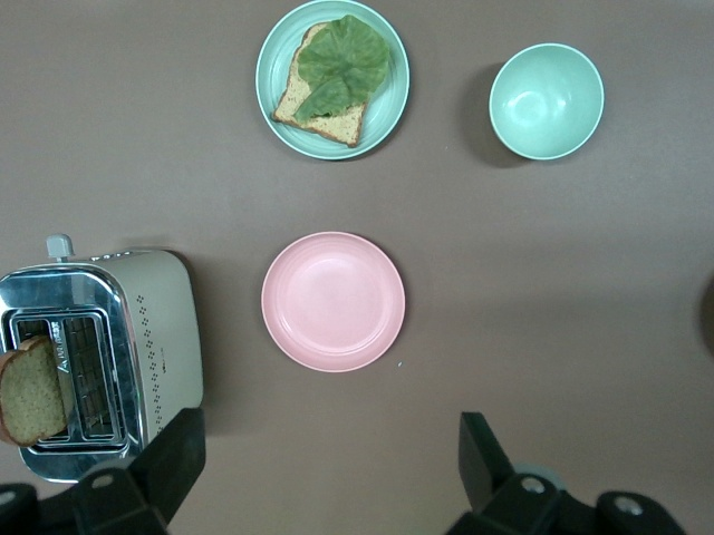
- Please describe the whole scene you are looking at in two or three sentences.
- I'm looking down at a plain greyish surface holding a toaster with a slice of bread, a pink plate, a light green bowl, and a light green plate with a slice of bread topped by a green leaf. The toaster is on the left, the pink plate is near the middle, and the green dishes are towards the top. Two dark gripper fingers reach in from the bottom edge.
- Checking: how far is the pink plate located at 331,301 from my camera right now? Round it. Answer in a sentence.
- The distance from the camera to the pink plate located at 331,301 is 0.62 m.
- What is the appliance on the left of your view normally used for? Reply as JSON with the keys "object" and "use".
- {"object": "toaster", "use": "toasting slices of bread"}
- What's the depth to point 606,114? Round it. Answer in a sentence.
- In camera coordinates, point 606,114 has a depth of 0.57 m.
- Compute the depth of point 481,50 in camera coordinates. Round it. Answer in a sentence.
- The camera sees point 481,50 at a depth of 0.56 m.
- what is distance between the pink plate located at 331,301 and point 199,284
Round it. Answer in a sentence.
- The real-world distance between the pink plate located at 331,301 and point 199,284 is approximately 0.19 m.
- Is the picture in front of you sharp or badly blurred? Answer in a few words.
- Fairly sharp, not badly blurred.
